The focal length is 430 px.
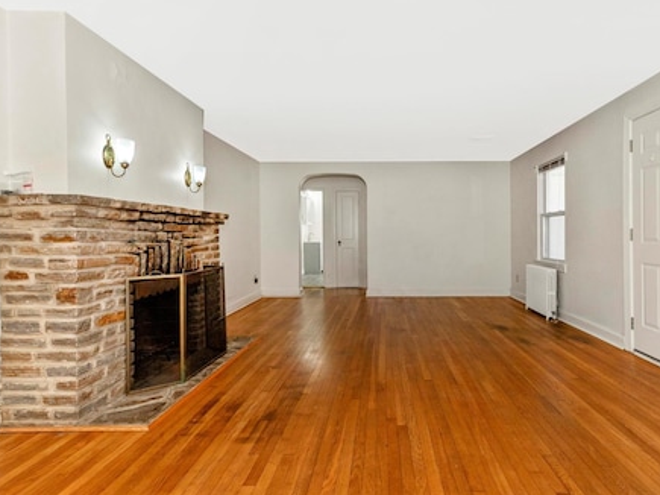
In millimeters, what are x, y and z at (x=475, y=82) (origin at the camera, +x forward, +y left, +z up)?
(3456, -1252, 1404)

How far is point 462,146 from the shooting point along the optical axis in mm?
5928

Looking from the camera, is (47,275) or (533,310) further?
(533,310)

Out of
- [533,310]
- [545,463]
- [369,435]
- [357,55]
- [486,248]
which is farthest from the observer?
[486,248]

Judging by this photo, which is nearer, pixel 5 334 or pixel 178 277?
pixel 5 334

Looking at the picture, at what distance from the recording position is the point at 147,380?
3.29 m

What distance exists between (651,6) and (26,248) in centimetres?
387

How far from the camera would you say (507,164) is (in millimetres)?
7141

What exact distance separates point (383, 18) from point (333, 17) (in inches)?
11.7

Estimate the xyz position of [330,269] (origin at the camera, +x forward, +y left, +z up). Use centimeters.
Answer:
(909, -6, -45)

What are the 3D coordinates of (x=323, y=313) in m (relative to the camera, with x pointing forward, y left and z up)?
(6.16, 0.04, -0.93)

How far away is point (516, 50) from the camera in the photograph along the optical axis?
282 centimetres

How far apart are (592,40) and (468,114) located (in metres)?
1.79

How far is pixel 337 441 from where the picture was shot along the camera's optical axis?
93.5 inches

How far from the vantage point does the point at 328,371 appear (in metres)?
3.58

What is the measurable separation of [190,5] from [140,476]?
2.47m

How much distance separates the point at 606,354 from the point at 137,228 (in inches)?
160

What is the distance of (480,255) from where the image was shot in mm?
7282

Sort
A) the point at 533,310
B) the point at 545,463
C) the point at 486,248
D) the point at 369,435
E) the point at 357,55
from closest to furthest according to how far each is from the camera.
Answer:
the point at 545,463
the point at 369,435
the point at 357,55
the point at 533,310
the point at 486,248

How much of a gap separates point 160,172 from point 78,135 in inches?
38.1

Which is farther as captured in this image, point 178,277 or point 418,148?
point 418,148

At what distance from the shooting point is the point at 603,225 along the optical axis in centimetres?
411

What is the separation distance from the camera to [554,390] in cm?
288
